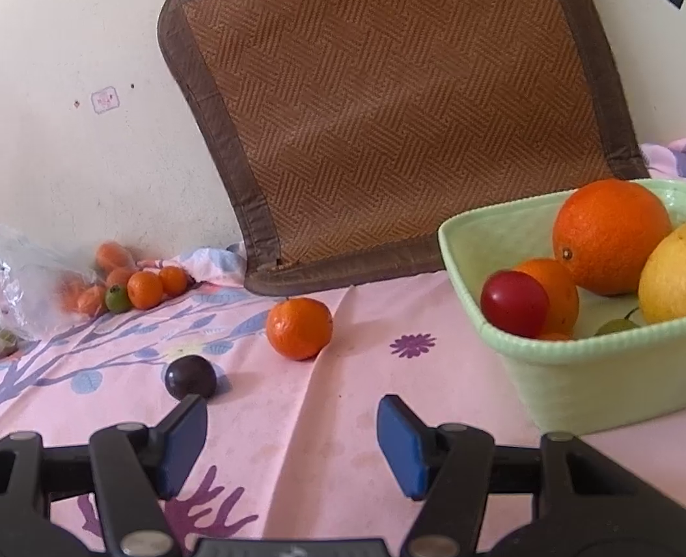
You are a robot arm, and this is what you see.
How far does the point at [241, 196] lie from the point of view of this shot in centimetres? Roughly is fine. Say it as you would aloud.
Forty-seven centimetres.
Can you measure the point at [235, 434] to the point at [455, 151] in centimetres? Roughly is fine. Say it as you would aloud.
Thirty centimetres.
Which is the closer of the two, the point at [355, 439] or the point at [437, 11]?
The point at [355, 439].
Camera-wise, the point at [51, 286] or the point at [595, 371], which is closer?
The point at [595, 371].
